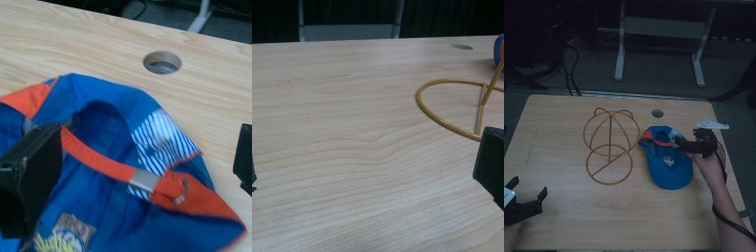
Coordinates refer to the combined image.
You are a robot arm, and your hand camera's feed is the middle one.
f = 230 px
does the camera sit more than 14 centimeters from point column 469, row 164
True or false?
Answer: true
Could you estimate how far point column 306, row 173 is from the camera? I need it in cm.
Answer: approximately 17.3 centimeters
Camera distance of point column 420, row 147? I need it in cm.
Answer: approximately 22.2 centimeters
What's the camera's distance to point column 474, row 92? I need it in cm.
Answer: approximately 34.6 centimeters
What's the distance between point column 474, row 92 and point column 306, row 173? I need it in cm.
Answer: approximately 27.1 centimeters
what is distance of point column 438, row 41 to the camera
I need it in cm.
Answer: approximately 58.5 centimeters
